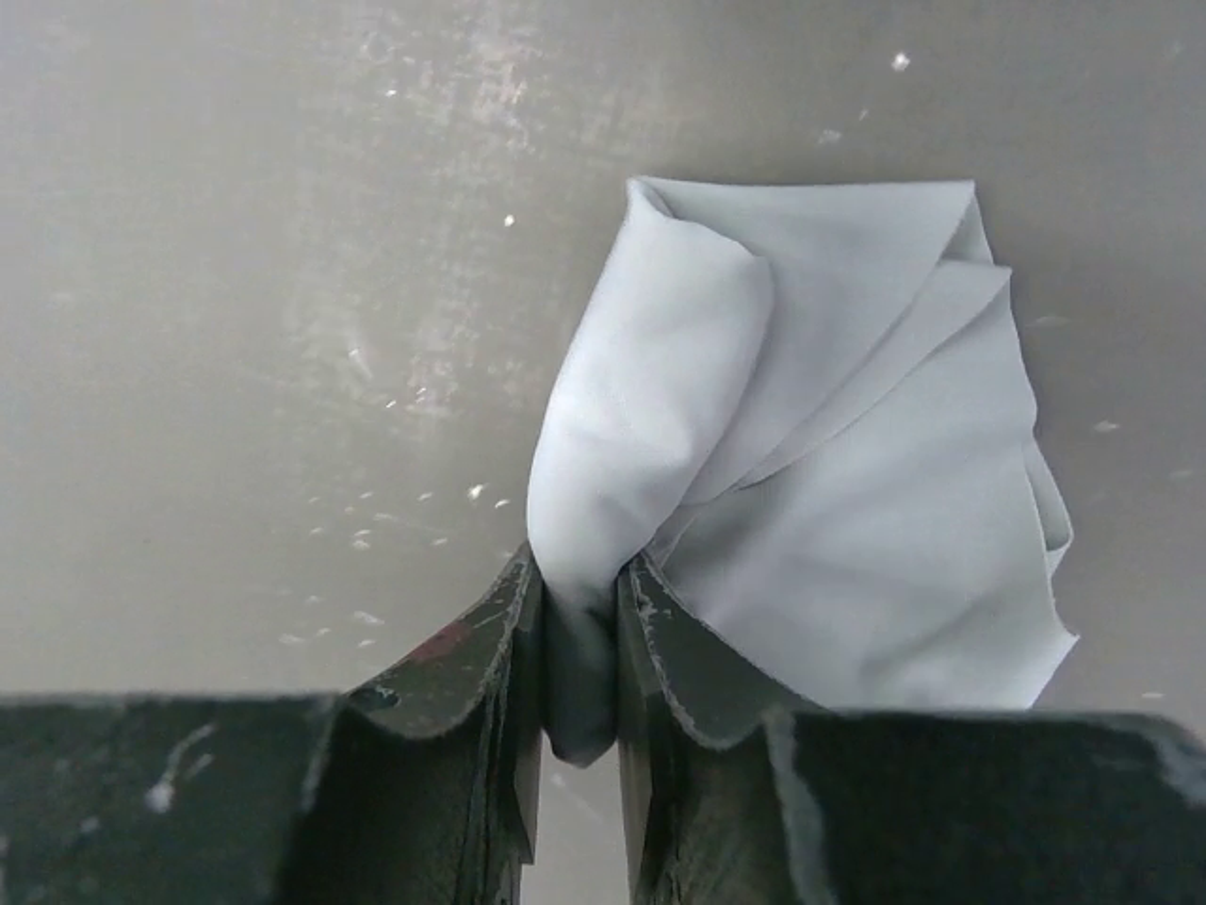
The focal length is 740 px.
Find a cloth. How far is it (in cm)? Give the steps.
Position in the image: (788, 415)
Opposite edges: (531, 478), (1033, 434)
Apparent size = √((1033 − 531)² + (478 − 434)²) = 504 px
True size ≈ 9.6 cm
Depth = focal length × true size / apparent size = 740 × 9.6 / 504 = 14.1 cm
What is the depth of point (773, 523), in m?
0.15
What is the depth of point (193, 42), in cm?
13.2
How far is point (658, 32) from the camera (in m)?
0.13
